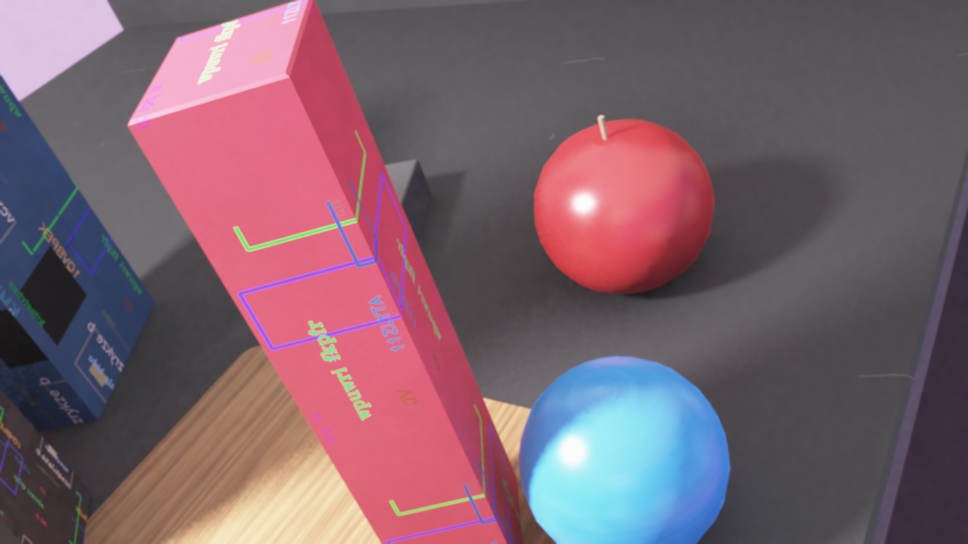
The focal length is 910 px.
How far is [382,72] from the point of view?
681 mm

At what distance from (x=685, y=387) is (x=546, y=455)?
0.158ft

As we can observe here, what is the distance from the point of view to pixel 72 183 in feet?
1.534

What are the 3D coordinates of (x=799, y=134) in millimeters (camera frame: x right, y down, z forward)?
(161, -70, 463)

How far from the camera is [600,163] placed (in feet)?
1.204

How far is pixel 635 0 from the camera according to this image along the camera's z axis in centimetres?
64.8

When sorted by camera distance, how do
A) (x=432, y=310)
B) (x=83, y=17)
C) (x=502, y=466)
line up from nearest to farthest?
(x=432, y=310) < (x=502, y=466) < (x=83, y=17)

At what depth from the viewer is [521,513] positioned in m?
0.329

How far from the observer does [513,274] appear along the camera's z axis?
1.452 feet

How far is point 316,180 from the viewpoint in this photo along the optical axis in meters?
0.206

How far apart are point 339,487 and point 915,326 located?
9.15 inches

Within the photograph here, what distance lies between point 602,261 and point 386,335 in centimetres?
15.5

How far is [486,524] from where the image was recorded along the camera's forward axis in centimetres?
28.4

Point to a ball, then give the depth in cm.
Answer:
(623, 455), 26.0 cm

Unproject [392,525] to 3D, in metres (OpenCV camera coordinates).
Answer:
(-0.029, 0.079, 0.283)

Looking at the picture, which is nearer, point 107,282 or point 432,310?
point 432,310

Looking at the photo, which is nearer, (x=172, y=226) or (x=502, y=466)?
(x=502, y=466)

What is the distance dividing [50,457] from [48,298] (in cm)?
8.5
